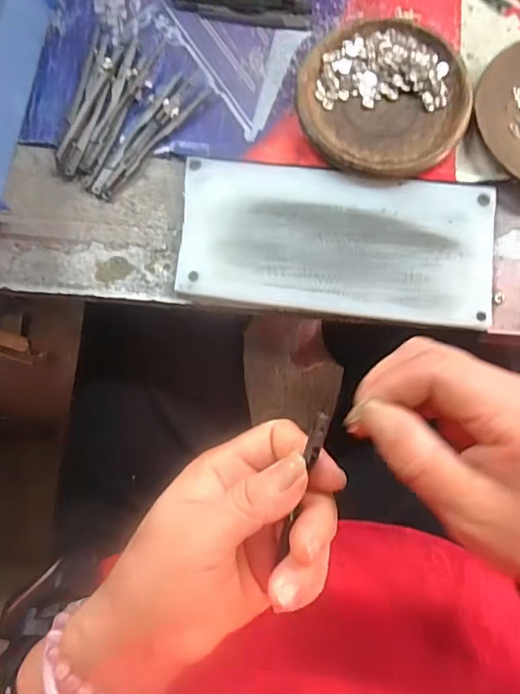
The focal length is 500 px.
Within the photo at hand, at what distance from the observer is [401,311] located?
31.0 centimetres

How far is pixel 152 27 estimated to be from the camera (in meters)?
0.354

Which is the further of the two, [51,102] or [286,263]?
[51,102]

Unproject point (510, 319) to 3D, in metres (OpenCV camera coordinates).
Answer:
(0.157, -0.017, 0.313)

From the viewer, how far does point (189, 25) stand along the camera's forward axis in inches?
14.00

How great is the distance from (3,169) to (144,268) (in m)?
0.106

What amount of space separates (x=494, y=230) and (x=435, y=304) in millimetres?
65

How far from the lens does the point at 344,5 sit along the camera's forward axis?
358 millimetres

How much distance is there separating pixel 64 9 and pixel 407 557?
482mm

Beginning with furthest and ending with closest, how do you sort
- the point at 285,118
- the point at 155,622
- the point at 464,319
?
the point at 285,118
the point at 464,319
the point at 155,622

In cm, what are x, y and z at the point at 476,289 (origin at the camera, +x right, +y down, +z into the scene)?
(13.5, -3.6, 31.1)

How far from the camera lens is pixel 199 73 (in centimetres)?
34.5

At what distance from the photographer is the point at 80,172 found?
33.0cm

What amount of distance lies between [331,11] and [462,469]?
33.1cm

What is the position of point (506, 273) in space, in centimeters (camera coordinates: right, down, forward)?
(15.8, -4.7, 32.0)

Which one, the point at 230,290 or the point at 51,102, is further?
the point at 51,102

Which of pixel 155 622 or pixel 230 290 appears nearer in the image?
pixel 155 622

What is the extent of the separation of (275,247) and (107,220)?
0.368ft

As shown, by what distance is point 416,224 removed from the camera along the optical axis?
0.318 meters

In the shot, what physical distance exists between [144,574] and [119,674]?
0.196ft

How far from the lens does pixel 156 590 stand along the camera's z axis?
20.2 centimetres

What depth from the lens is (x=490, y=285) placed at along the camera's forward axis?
0.311 m

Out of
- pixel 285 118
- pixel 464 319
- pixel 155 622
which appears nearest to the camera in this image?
pixel 155 622
